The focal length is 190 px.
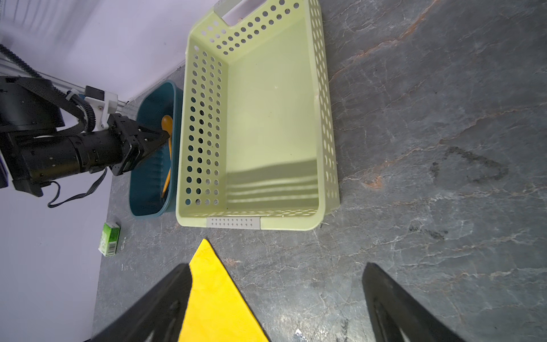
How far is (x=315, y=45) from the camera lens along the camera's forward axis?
0.21m

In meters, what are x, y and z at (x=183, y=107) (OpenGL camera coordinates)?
(-0.140, 0.081, -0.288)

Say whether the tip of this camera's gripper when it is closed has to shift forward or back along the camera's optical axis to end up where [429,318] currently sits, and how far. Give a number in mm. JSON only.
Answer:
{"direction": "back", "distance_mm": 35}

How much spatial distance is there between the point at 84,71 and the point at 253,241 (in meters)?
0.69

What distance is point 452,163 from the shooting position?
177mm

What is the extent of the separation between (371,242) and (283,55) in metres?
0.27

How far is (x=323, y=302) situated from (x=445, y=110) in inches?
9.01

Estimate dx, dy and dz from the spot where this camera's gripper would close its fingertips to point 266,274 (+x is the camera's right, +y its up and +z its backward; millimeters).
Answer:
(-13, -92, -173)

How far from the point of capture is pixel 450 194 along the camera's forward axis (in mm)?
175

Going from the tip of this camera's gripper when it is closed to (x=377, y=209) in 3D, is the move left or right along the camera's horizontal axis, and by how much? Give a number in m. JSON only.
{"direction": "right", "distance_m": 0.109}

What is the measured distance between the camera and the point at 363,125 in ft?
0.74

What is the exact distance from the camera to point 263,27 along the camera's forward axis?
306 mm

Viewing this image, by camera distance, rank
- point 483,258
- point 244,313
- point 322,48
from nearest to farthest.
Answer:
point 483,258
point 322,48
point 244,313

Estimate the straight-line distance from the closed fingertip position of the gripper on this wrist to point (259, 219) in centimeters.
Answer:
9.2

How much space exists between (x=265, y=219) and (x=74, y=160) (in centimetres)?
29.9

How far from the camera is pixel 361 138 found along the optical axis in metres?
0.22

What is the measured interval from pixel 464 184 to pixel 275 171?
0.20 meters

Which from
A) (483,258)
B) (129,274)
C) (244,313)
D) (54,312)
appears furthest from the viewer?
(54,312)

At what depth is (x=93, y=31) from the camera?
43.6 cm

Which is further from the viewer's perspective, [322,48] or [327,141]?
[322,48]

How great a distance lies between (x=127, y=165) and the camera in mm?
348

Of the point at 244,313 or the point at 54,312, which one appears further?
the point at 54,312

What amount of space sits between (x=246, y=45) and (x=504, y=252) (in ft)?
1.29

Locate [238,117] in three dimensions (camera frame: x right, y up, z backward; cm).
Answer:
(-6.6, 7.8, -33.5)

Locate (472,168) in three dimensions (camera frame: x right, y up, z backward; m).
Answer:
(0.174, -0.003, -0.169)

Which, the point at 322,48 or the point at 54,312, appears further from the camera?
the point at 54,312

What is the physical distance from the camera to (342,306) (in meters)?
0.21
